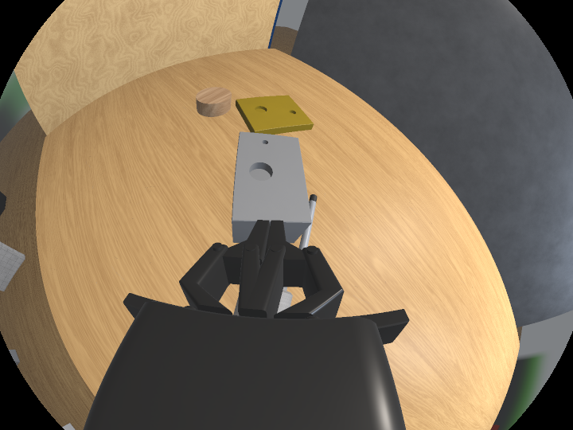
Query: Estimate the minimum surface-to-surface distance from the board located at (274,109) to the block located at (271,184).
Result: 4.5 cm.
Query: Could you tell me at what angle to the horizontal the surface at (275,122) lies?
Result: 0 degrees.
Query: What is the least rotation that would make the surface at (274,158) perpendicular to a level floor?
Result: 90 degrees.
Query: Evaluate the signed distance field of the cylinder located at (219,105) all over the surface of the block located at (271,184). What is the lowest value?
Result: 9.4 cm.
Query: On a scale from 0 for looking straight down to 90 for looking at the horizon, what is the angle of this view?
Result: 29 degrees.
